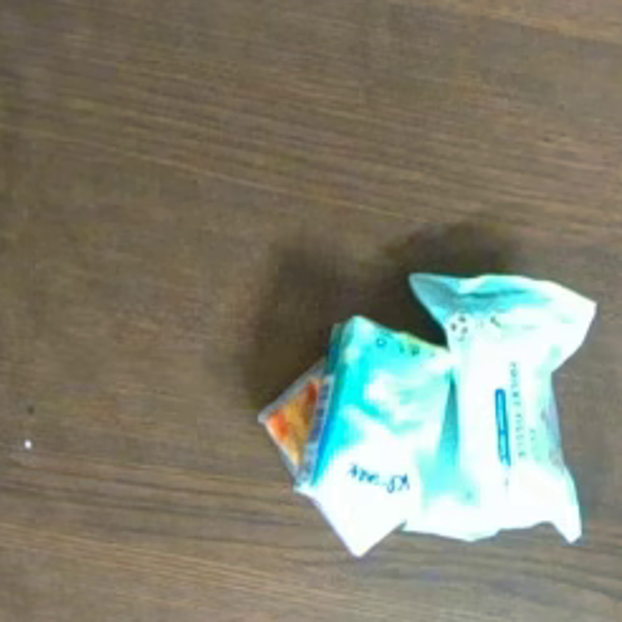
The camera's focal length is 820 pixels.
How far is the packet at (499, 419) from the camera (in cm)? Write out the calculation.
Real size ≈ 10.9 cm
Opposite edges: (496, 530), (503, 277)
Apparent size = √((503 - 496)² + (530 - 277)²) = 253 px
Distance from the camera = focal length × real size / apparent size = 820 × 10.9 / 253 = 35.3 cm
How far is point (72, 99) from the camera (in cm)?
39.7
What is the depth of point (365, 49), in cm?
40.3
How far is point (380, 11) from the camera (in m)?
0.405
